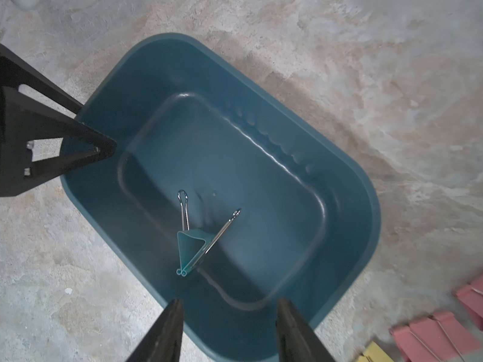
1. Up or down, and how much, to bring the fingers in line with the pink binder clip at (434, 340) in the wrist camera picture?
Estimate: 8.6 centimeters down.
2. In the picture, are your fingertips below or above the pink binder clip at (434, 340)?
In the picture, the fingertips are above the pink binder clip at (434, 340).
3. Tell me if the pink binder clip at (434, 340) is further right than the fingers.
yes
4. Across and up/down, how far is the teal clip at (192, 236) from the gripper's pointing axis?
Move the gripper 3.2 centimeters left and 2.0 centimeters down.
